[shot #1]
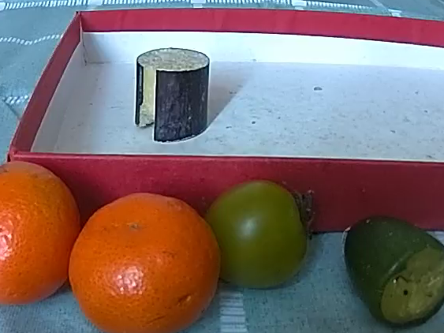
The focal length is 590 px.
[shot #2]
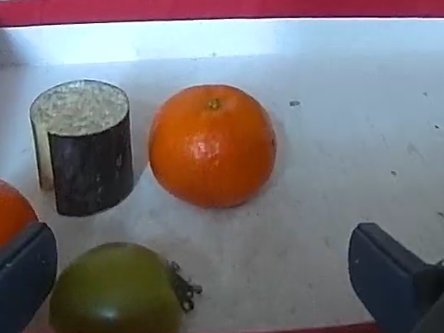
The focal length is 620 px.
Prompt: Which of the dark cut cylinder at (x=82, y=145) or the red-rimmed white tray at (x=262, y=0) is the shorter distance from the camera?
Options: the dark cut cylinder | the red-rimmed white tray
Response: the dark cut cylinder

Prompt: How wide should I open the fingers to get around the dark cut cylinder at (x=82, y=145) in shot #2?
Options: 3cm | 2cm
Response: 3cm

